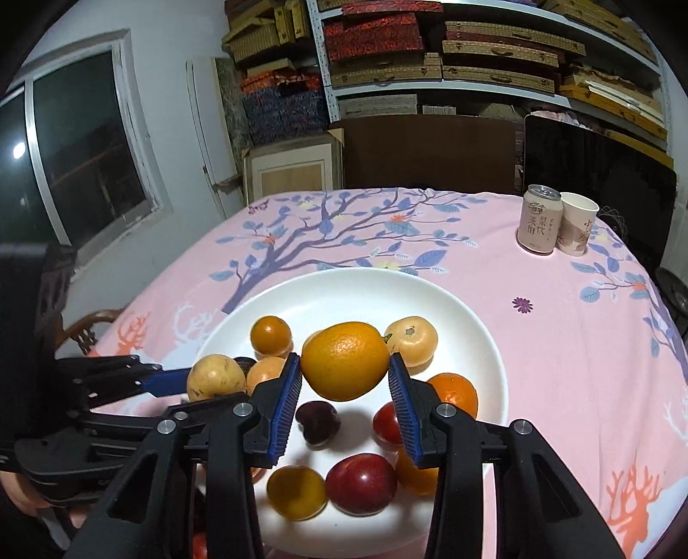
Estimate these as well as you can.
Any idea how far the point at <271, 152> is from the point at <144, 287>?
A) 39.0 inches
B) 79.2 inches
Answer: A) 39.0 inches
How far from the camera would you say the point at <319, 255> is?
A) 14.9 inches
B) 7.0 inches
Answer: A) 14.9 inches
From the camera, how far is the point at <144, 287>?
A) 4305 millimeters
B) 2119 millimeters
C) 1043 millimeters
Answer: C) 1043 millimeters
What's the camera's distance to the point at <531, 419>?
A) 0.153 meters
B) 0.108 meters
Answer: A) 0.153 meters
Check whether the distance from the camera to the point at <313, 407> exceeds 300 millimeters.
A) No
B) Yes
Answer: A) No
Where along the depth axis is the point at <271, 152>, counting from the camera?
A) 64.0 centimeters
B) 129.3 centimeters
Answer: B) 129.3 centimeters
